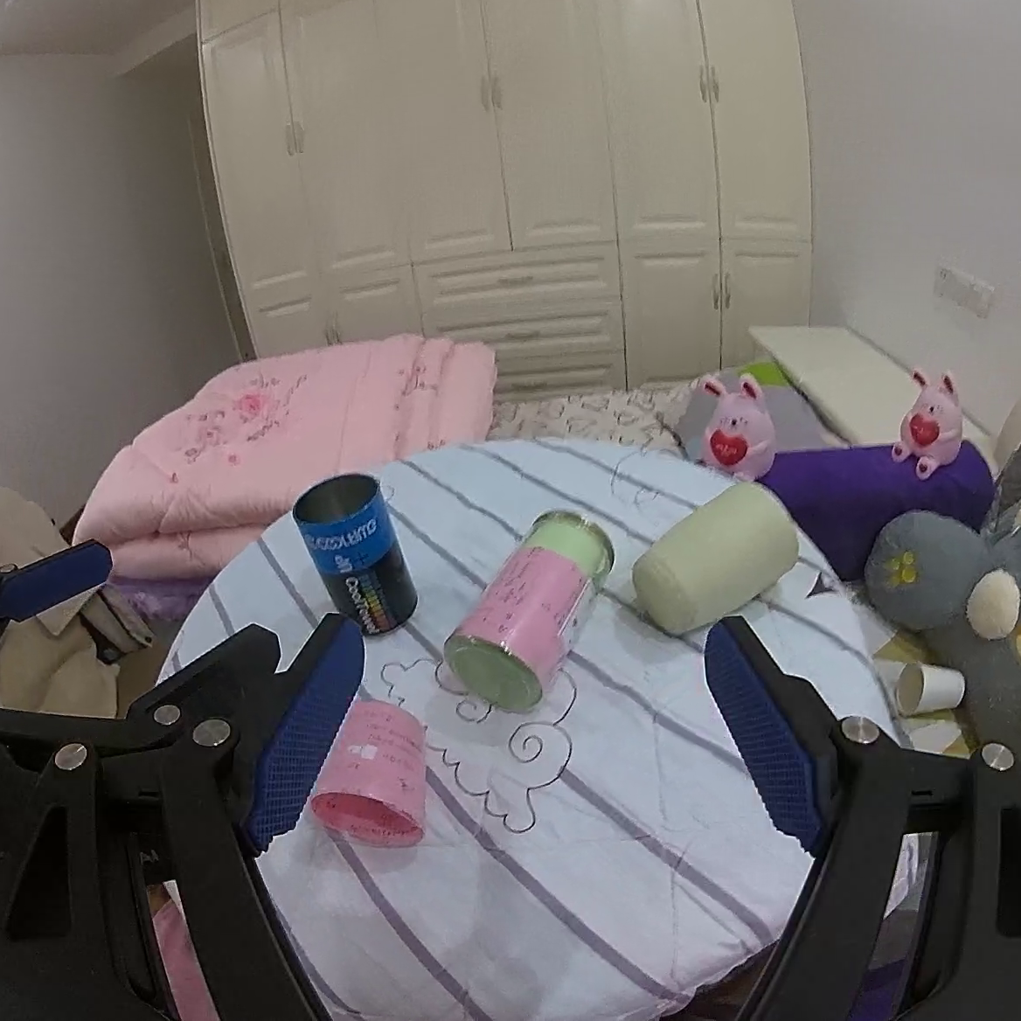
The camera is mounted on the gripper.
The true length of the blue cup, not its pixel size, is 12.1 cm.
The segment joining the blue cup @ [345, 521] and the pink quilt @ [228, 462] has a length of 84.5 cm.
